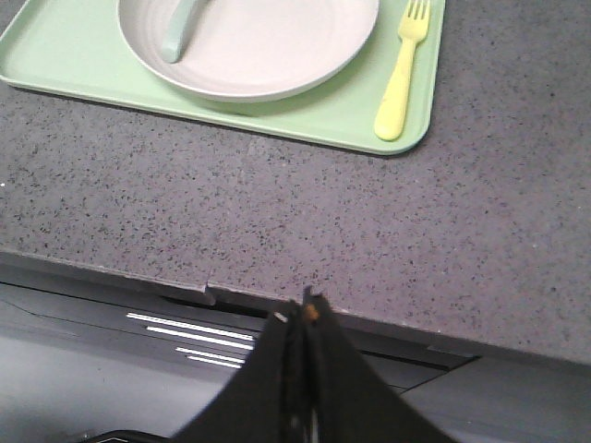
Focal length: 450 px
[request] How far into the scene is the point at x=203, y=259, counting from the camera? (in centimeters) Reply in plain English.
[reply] 31.9 centimeters.
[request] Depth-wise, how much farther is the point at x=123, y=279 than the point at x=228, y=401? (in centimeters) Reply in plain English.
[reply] 24.9 centimeters behind.
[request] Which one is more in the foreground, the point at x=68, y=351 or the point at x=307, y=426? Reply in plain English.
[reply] the point at x=307, y=426
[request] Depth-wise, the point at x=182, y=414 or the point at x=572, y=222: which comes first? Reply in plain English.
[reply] That would be the point at x=572, y=222.
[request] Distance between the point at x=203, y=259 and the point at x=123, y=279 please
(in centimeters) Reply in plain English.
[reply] ~5.8 centimeters
